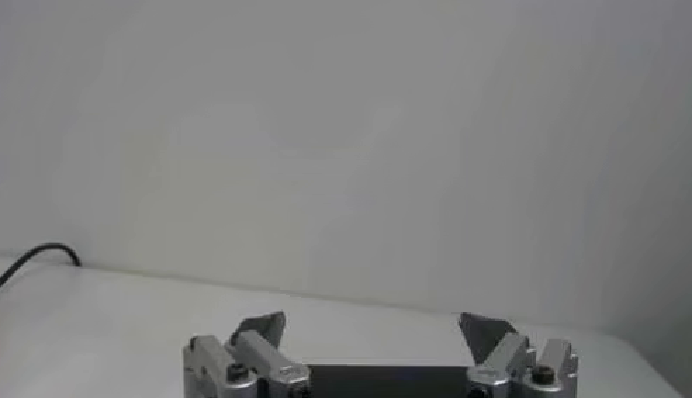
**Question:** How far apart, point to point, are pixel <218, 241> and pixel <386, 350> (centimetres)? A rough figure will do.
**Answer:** 24 cm.

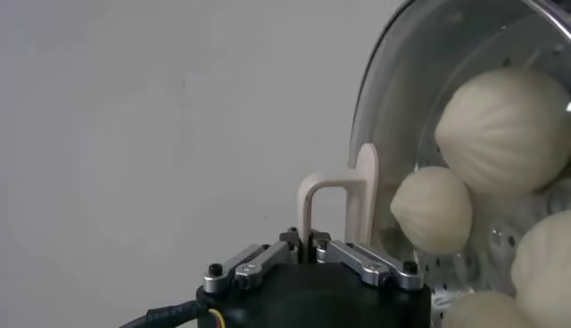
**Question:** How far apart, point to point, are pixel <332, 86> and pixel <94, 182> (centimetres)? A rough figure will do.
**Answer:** 43 cm.

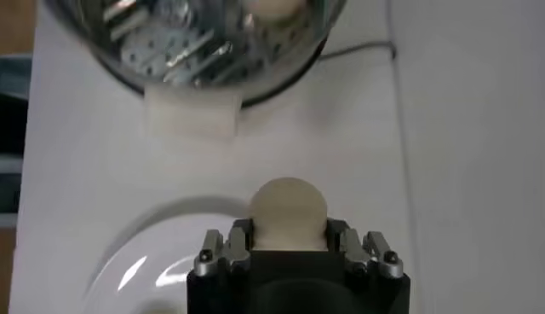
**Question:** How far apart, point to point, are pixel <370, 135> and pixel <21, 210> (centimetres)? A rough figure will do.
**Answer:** 56 cm.

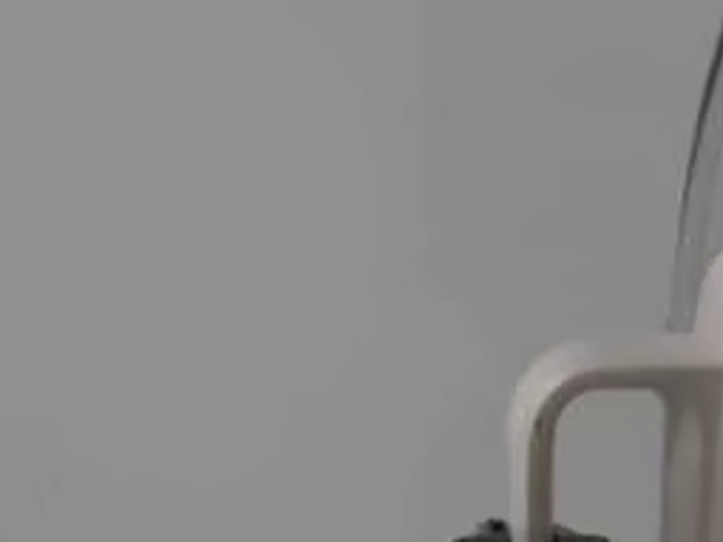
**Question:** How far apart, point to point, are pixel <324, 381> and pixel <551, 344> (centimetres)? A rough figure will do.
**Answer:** 14 cm.

